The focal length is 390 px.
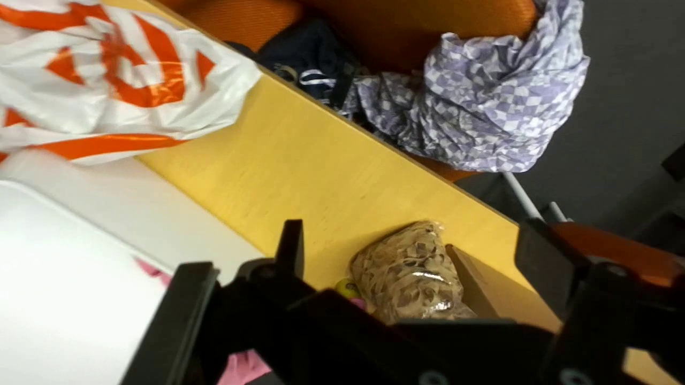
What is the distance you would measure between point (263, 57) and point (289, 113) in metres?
0.31

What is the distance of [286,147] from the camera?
54.6 cm

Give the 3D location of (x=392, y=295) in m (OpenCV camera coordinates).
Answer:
(0.072, 0.148, 0.572)

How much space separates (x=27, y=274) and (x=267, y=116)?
1.271ft

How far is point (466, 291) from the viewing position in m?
0.60

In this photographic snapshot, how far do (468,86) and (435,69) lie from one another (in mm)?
51

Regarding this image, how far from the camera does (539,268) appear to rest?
0.14m

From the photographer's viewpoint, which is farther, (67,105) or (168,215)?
(168,215)

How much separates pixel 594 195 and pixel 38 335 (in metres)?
2.14

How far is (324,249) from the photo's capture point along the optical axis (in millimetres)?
672

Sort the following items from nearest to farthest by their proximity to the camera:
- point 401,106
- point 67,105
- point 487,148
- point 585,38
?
point 67,105 → point 487,148 → point 401,106 → point 585,38

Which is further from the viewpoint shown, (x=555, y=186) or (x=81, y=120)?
(x=555, y=186)

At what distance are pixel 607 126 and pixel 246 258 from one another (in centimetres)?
173.4

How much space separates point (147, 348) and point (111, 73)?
37.4cm

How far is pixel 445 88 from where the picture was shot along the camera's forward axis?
0.55 meters

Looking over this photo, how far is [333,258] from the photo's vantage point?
0.69m

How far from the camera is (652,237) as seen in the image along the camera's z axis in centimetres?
203.5

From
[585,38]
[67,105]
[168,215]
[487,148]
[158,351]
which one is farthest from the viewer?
[585,38]

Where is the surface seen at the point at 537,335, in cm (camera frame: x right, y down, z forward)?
(4.3, 3.2, 8.8)

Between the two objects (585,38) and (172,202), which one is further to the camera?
(585,38)

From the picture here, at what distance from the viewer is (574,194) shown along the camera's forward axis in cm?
187.6

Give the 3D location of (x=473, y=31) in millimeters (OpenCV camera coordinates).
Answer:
(169, -210, 509)

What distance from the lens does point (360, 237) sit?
2.215ft
